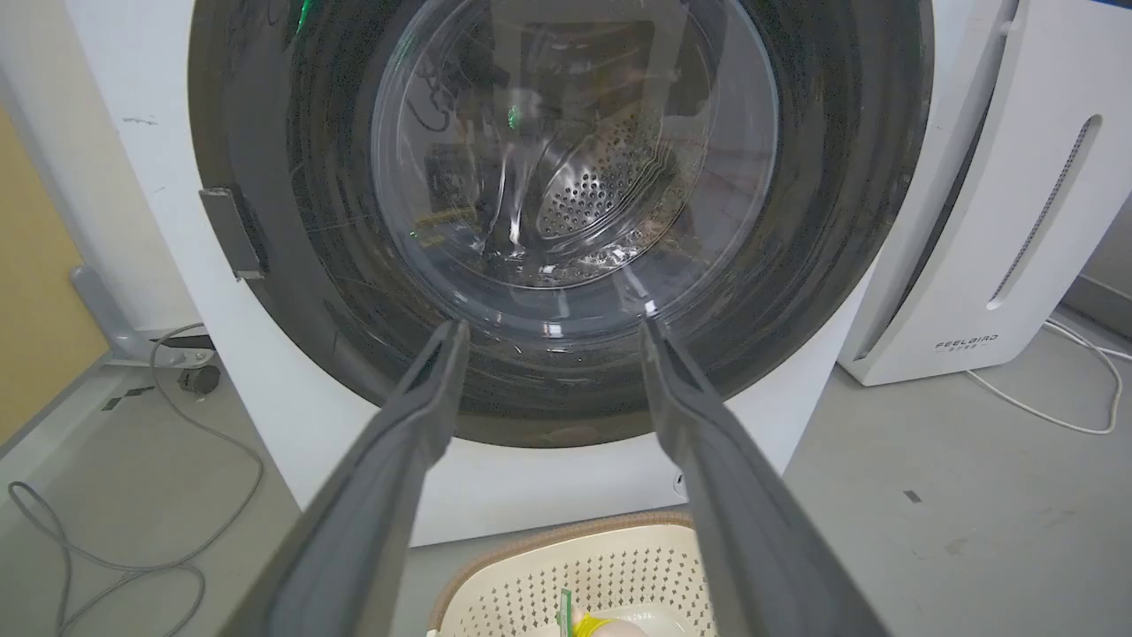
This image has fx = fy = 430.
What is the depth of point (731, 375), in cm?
39.0
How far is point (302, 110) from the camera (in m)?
0.26
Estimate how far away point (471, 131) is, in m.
0.33
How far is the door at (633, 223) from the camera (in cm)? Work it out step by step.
True size ≈ 45.7 cm
Edge pixels: (243, 223), (891, 223)
Size in pixels = 891 - 243 = 648 px
Depth = focal length × true size / size in pixels = 430 × 45.7 / 648 = 30.3 cm
